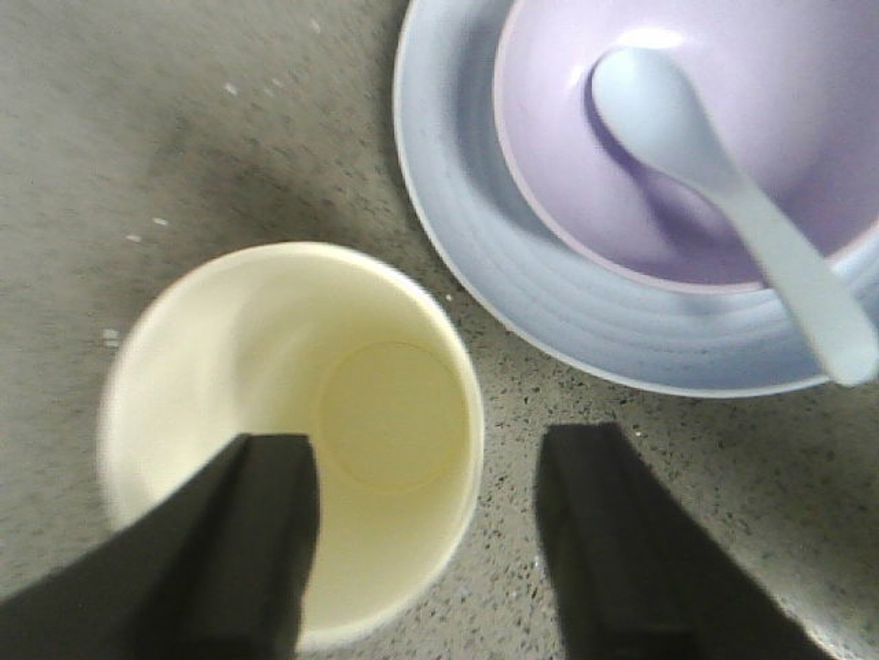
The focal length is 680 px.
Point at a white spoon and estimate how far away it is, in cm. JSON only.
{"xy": [713, 151], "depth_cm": 24.4}
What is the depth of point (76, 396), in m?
0.303
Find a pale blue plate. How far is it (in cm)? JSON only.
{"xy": [467, 234], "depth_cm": 26.6}
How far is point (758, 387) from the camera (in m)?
0.233
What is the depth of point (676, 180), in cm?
23.9
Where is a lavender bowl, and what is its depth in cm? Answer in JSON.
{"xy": [577, 165], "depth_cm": 26.4}
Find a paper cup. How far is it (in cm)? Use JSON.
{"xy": [247, 358], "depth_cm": 20.4}
